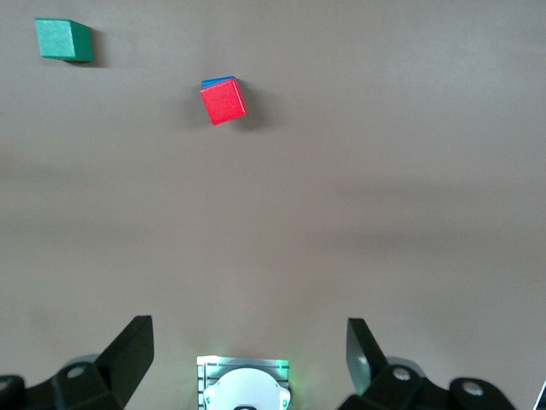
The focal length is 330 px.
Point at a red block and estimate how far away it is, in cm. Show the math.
Position in the image: (223, 101)
Opposite edges: (217, 83), (230, 119)
Size in the image = sqrt((230 - 217)**2 + (119 - 83)**2) = 38 px
Physical size ~ 5.1 cm
Depth = focal length * physical size / size in the image = 330 * 5.1 / 38 = 44.3 cm
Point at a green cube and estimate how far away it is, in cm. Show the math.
Position in the image: (63, 39)
Opposite edges: (62, 59), (65, 18)
Size in the image = sqrt((65 - 62)**2 + (59 - 18)**2) = 41 px
Physical size ~ 5.3 cm
Depth = focal length * physical size / size in the image = 330 * 5.3 / 41 = 42.7 cm
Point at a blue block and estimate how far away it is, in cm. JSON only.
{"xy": [220, 80], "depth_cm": 47.7}
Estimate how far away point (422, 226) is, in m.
0.604
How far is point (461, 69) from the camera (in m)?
0.521
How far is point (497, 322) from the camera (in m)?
0.672
